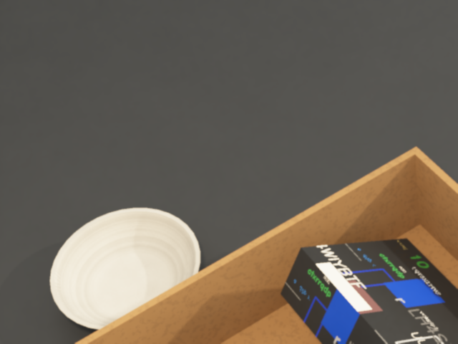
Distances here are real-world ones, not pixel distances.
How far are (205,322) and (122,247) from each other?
11.8cm

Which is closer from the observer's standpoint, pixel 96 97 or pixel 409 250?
pixel 409 250

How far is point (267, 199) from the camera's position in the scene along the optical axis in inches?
33.28

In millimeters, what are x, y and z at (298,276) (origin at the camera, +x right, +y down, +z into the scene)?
(43, 64, 703)

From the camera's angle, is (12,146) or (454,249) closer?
(454,249)

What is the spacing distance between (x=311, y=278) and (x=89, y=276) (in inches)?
7.68

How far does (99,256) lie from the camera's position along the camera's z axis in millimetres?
826

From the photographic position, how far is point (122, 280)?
81.1cm

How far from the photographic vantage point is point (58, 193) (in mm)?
887

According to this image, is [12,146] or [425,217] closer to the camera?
[425,217]

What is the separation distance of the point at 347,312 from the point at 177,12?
0.430 metres

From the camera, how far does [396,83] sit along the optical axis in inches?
35.67

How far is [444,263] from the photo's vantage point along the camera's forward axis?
30.48 inches

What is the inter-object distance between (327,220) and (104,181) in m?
0.219

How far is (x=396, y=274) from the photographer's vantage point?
71.1 cm

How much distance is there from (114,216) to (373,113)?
8.62 inches

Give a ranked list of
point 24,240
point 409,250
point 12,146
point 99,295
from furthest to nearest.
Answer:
1. point 12,146
2. point 24,240
3. point 99,295
4. point 409,250

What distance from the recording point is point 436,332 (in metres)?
0.670

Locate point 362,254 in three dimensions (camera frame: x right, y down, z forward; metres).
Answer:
(0.084, 0.052, 0.718)

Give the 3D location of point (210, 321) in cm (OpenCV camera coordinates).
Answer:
(-1.2, 9.7, 74.0)

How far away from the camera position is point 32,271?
836 mm

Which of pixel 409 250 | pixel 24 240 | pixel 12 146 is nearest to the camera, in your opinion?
pixel 409 250

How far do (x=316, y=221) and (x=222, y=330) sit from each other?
97 mm
